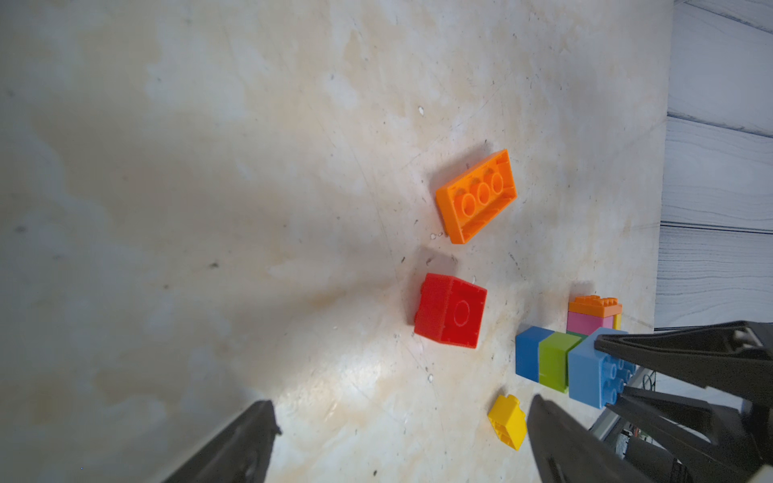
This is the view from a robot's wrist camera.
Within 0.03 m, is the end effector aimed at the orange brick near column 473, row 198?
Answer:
no
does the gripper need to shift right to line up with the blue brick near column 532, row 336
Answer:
yes
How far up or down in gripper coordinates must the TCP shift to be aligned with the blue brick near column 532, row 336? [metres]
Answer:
0.060 m down
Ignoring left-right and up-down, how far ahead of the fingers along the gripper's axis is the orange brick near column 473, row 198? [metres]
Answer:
0.091 m
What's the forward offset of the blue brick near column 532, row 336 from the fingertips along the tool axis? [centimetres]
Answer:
10.1 cm
